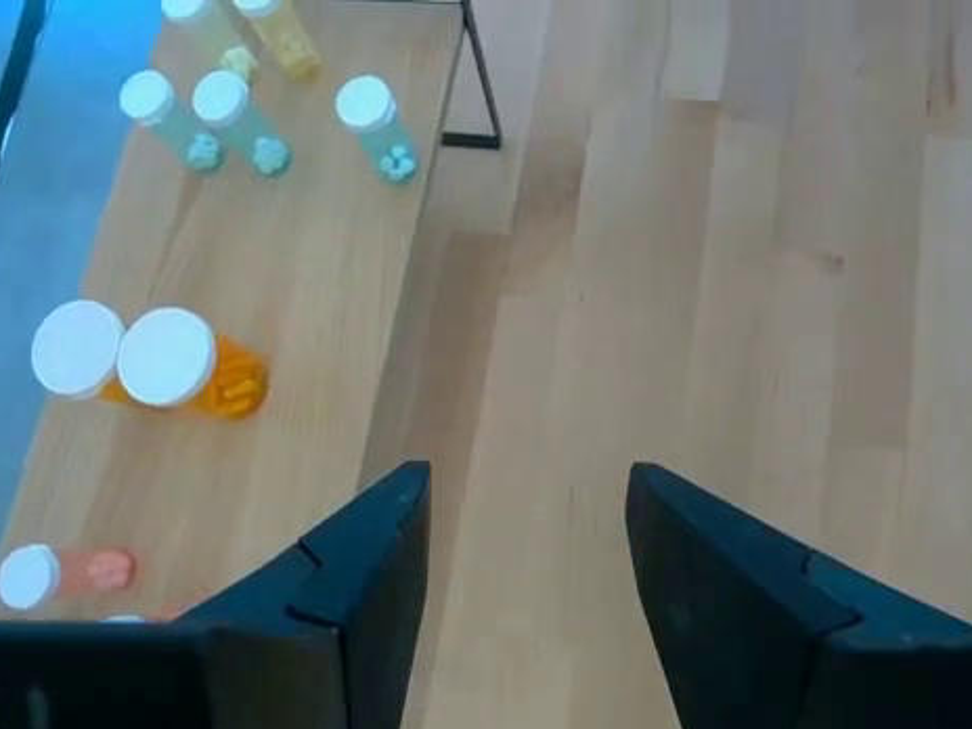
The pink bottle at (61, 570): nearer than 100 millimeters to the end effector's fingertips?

no

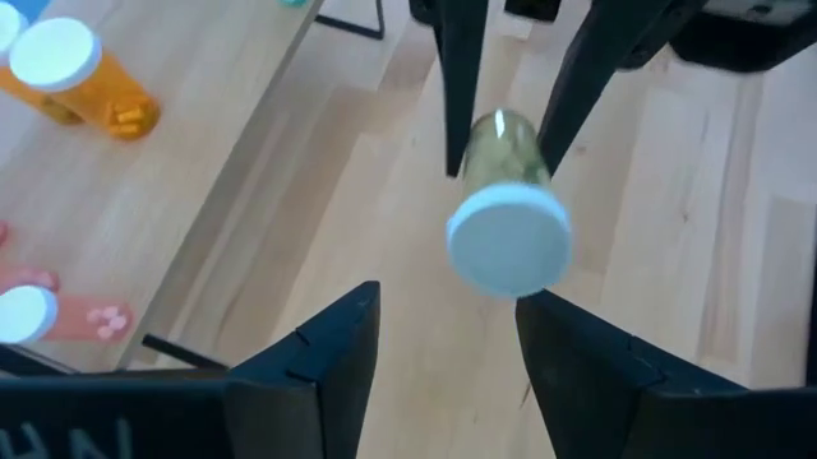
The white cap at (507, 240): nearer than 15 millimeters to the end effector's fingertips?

no

